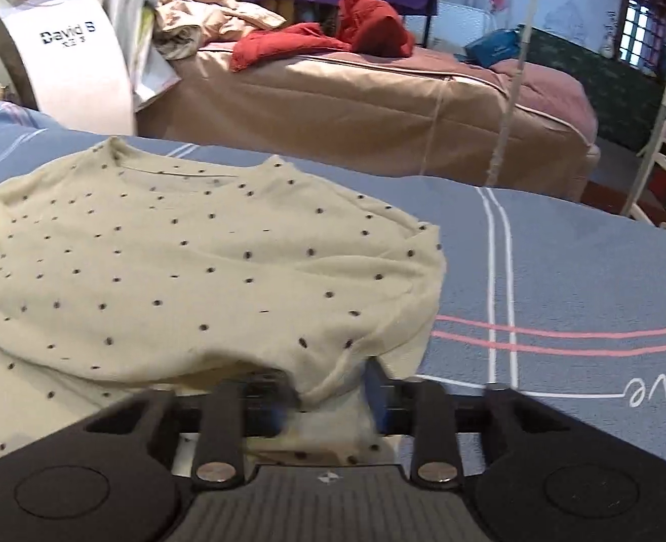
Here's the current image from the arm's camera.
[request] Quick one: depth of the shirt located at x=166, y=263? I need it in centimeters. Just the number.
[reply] 23.2
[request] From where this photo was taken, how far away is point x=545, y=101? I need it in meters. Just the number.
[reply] 0.810
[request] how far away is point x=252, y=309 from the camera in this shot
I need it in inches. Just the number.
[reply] 7.9
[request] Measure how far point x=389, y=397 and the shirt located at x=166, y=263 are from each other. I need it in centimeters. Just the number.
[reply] 19.2
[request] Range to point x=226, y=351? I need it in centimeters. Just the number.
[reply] 17.0
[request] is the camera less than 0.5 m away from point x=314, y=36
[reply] nope
